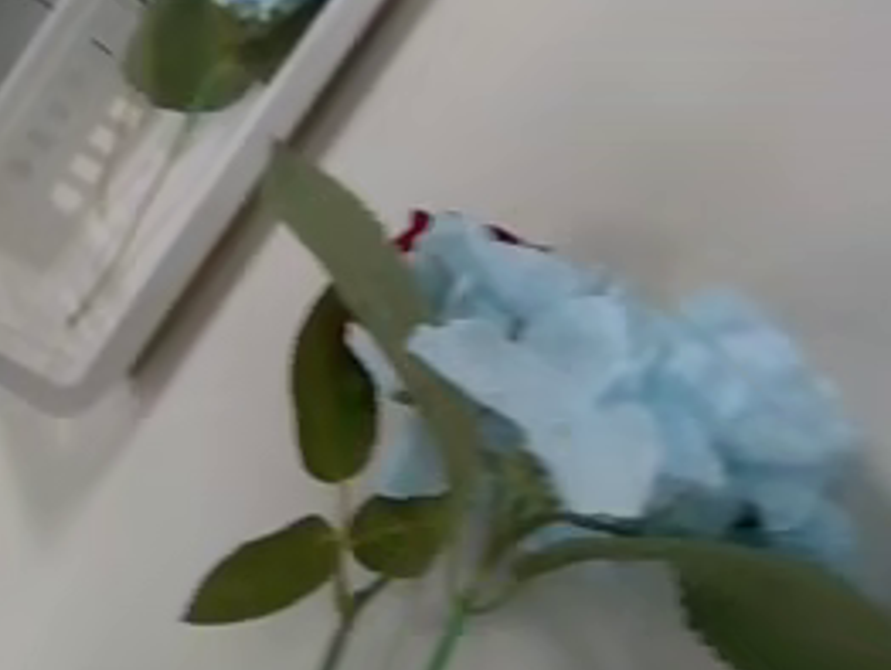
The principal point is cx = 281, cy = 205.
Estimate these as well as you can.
- The camera defines the axes x right, y down, z forward. What's the position of the leaf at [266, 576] relative to it in centimeters?
= (-0.5, 12.9, 46.4)
